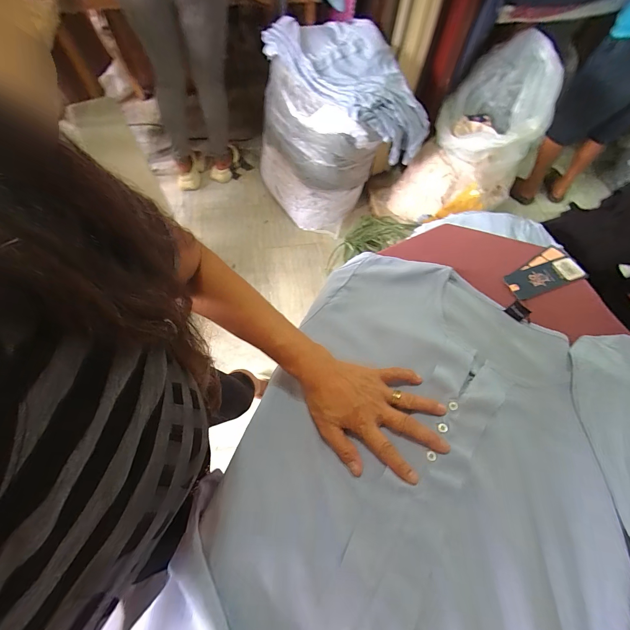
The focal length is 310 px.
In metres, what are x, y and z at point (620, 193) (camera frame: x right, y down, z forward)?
(0.729, -0.290, 0.737)

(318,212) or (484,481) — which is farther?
(318,212)

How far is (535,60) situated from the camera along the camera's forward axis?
1167mm

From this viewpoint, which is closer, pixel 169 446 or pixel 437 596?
pixel 169 446

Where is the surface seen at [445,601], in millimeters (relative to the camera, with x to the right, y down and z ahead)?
(120, 264, 284)

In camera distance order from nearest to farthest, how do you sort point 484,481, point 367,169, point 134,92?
point 484,481, point 367,169, point 134,92

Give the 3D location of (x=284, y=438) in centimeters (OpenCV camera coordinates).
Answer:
(-3.7, 14.9, 37.1)

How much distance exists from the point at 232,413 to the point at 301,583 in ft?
1.53

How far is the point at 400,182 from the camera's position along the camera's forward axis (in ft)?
5.03

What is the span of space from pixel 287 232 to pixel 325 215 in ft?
0.67

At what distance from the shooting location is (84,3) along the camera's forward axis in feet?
3.71

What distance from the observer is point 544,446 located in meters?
0.34

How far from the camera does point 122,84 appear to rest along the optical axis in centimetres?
202.6

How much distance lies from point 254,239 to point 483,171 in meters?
1.05

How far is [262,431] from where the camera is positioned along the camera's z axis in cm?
37.5

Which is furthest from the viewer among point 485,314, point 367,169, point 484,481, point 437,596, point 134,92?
point 134,92

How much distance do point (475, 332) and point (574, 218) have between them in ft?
2.19

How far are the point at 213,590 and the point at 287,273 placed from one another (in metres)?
1.28

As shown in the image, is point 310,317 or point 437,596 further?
point 310,317

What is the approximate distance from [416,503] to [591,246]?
793 millimetres

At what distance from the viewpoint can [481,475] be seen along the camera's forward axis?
0.34 meters

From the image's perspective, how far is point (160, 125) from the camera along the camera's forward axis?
180.2 cm

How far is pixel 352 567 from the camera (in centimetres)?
30.0
